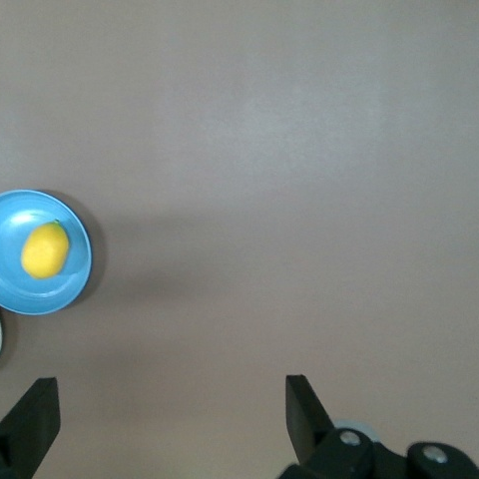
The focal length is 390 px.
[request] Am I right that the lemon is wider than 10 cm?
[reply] Nope.
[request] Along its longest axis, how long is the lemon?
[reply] My estimate is 9 cm.
